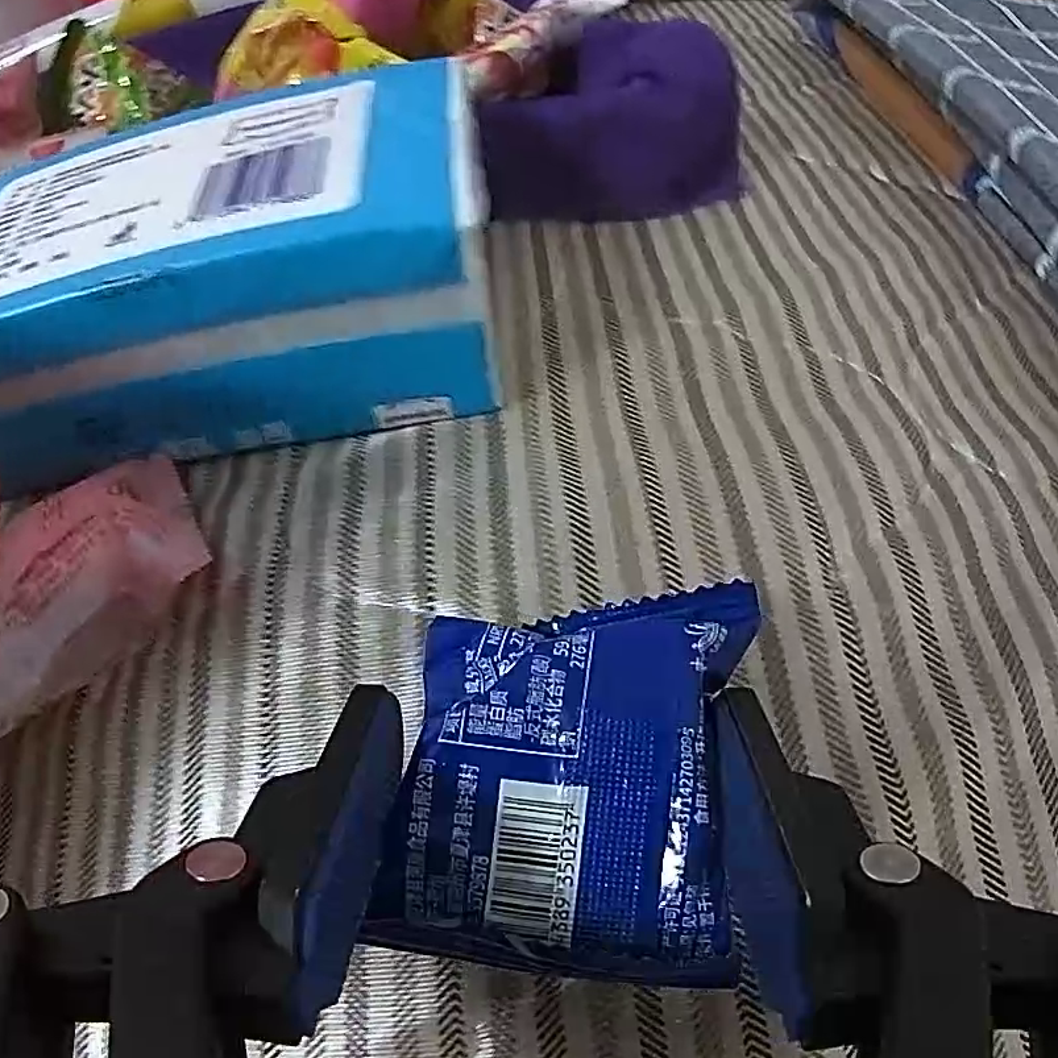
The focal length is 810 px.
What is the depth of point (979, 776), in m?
0.128
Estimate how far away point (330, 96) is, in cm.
18.2
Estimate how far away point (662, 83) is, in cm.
21.9
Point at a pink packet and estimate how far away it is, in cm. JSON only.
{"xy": [95, 563], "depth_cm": 14.3}
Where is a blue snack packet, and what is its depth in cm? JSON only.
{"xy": [550, 832], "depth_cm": 10.1}
